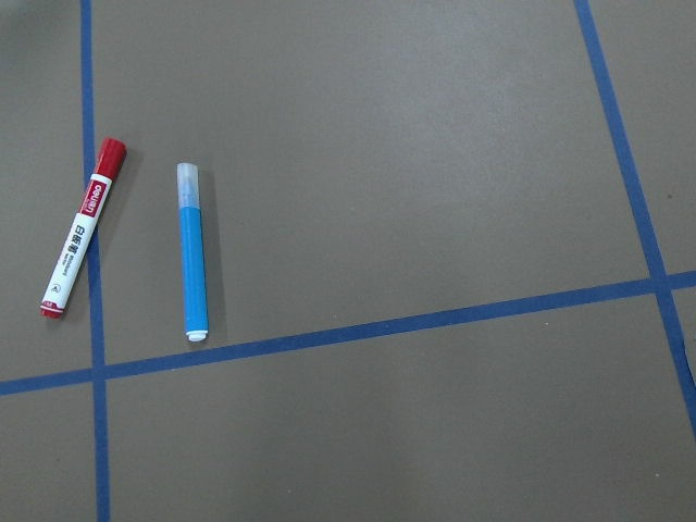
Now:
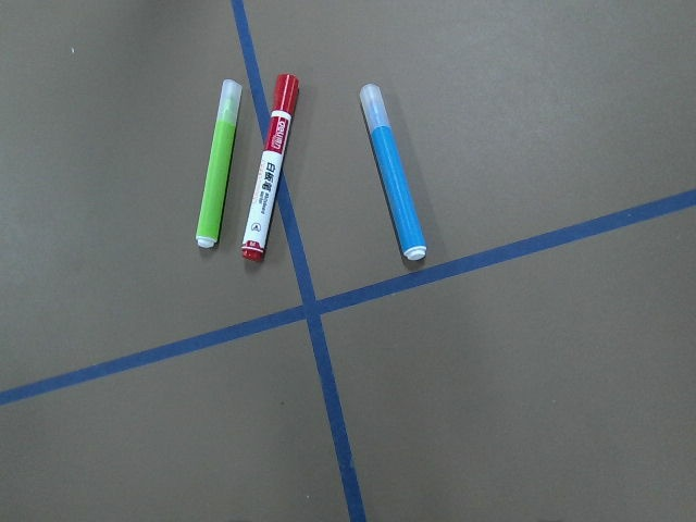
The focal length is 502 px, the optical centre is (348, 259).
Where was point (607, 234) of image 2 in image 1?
[366, 341]
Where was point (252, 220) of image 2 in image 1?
[54, 280]
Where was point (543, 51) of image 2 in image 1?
[348, 156]
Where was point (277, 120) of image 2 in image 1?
[95, 183]
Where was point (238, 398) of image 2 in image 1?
[19, 449]
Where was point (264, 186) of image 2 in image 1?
[70, 248]
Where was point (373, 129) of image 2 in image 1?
[180, 208]
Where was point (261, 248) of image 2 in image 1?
[59, 308]
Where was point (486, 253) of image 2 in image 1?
[261, 343]
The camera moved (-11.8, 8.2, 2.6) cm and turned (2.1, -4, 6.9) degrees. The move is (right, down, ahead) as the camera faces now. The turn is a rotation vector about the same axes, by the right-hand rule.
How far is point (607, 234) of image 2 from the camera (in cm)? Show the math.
Same point in image 1: (366, 341)
Lens distortion: small
Without the rotation = (366, 341) rotated by (-2.1, 4, -6.9) degrees = (412, 356)
Disparity in x = 412 − 607 = -195 px
Pixels from centre = 412 − 348 = 64 px
Depth = (focal length × move right − pixels from centre × move ahead) / disparity = (502 × (-11.8) − 64 × 2.6) / (-195) = (-5923.6 − 166.4) / (-195) = -6090 / (-195) = 31.2 cm
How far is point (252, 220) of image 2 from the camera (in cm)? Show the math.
Same point in image 1: (54, 280)
Lens distortion: small
Without the rotation = (54, 280) rotated by (-2.1, 4, -6.9) degrees = (104, 329)
Disparity in x = 104 − 252 = -148 px
Pixels from centre = 104 − 348 = -244 px
Depth = (focal length × move right − pixels from centre × move ahead) / disparity = (502 × (-11.8) − (-244) × 2.6) / (-148) = (-5923.6 − (-634.4)) / (-148) = -5289.2 / (-148) = 35.7 cm
